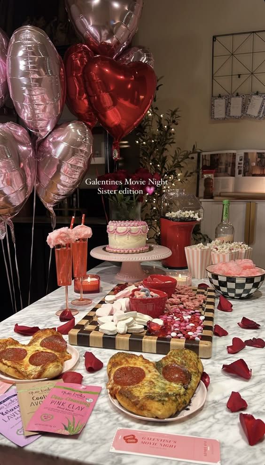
The pink cake stand at (132, 261) lies at roughly 2.03 m from the camera.
The range from the camera to the white plate at (178, 415) is 1.21 m.
The champagne flute at (80, 266) has a depth from the camera of 1.73 m.
The range from the camera to pixel (74, 77) is 1.91 m.
Pixel (219, 390) appears at a camera distance of 1.30 m.
The z-distance from the camera to pixel (78, 151) is 1.83 m.
Taking depth into account, the white plate at (178, 415) and the champagne flute at (80, 266) are 0.65 m apart.
